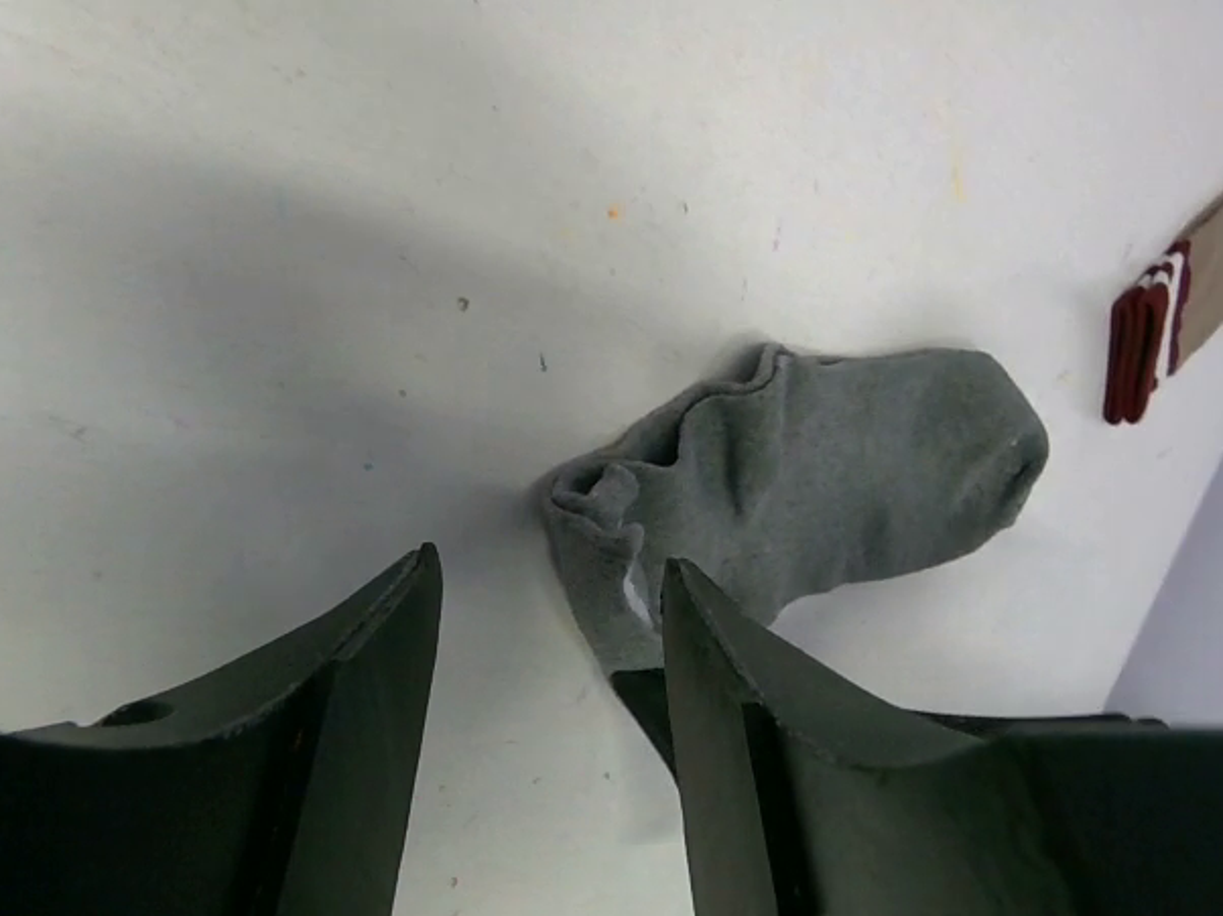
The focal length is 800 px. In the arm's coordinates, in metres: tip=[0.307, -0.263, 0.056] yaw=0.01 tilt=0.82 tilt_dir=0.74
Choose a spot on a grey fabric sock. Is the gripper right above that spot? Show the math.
Grey fabric sock: pixel (809, 476)
Where the gripper would land: (434, 495)
Offset right in the image ≈ 0.124 m
Offset up in the image ≈ -0.019 m, ignoring height (the point only appears above the landing spot because of the viewpoint)
Image right, in the arm's axes = (cos(yaw), sin(yaw)) = (cos(0.01), sin(0.01)) = (1.000, 0.010)
Image up, in the arm's axes = (-sin(yaw), cos(yaw)) = (-0.010, 1.000)
Move = offset right × image right + offset up × image up = 0.124 × (1.000, 0.010) + (-0.019) × (-0.010, 1.000) = (0.124, -0.018) m
New position = tip + move = (0.307, -0.263) + (0.124, -0.018) = (0.431, -0.281) m
Length of the move = √(0.124² + (-0.018)²) = 0.125 m
Lined up (within 0.02 m)? 0.125 ≥ 0.02, so no
